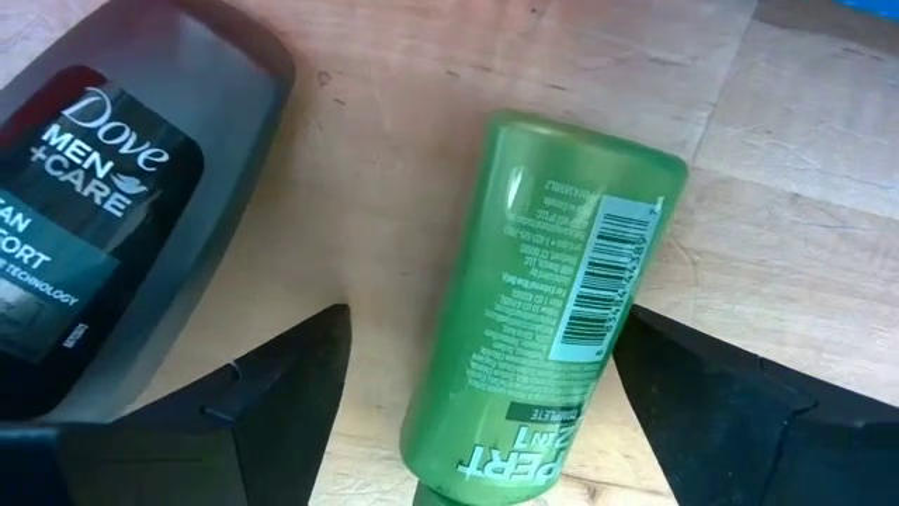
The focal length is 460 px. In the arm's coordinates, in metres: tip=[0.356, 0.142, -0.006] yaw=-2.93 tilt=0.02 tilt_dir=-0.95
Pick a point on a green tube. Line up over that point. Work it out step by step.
Green tube: pixel (554, 323)
Going straight down, the gripper lands at: (492, 331)
Gap right in the picture ≈ 0.008 m
Gap up in the picture ≈ 0.016 m
Picture right, in the arm's axes = (cos(yaw), sin(yaw)) = (cos(-2.93), sin(-2.93)) = (-0.978, -0.210)
Picture up, in the arm's axes = (-sin(yaw), cos(yaw)) = (0.210, -0.978)
Move = gap right × picture right + gap up × picture up = 0.008 × (-0.978, -0.210) + 0.016 × (0.210, -0.978) = (-0.004, -0.017) m
Goal = tip + move = (0.356, 0.142) + (-0.004, -0.017) = (0.352, 0.125) m
Distance to move = √((-0.004)² + (-0.017)²) = 0.017 m
Already lined up (within 0.02 m)? 0.017 < 0.02, so yes
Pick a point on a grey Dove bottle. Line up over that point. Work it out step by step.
Grey Dove bottle: pixel (114, 183)
Going straight down, the gripper lands at: (492, 331)
Gap right in the picture ≈ -0.063 m
Gap up in the picture ≈ 0.040 m
Picture right, in the arm's axes = (cos(yaw), sin(yaw)) = (cos(-2.93), sin(-2.93)) = (-0.978, -0.210)
Picture up, in the arm's axes = (-sin(yaw), cos(yaw)) = (0.210, -0.978)
Move = gap right × picture right + gap up × picture up = -0.063 × (-0.978, -0.210) + 0.040 × (0.210, -0.978) = (0.070, -0.026) m
Goal = tip + move = (0.356, 0.142) + (0.070, -0.026) = (0.426, 0.116) m
Distance to move = √(0.070² + (-0.026)²) = 0.075 m
Already lined up (within 0.02 m)? 0.075 ≥ 0.02, so no
